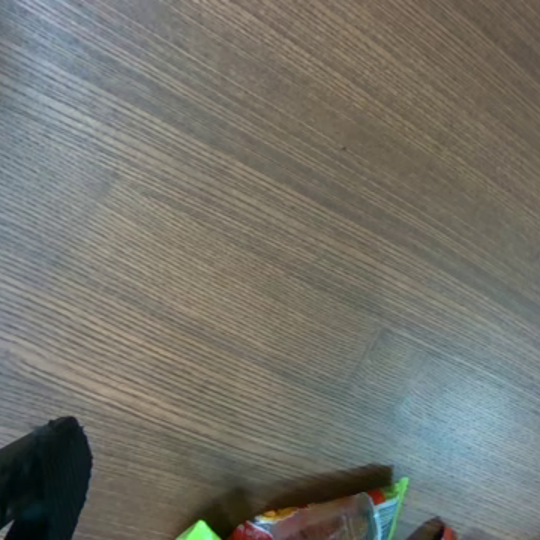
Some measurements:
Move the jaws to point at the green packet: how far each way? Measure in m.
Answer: right by 0.015; down by 0.170
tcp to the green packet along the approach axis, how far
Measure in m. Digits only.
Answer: 0.112
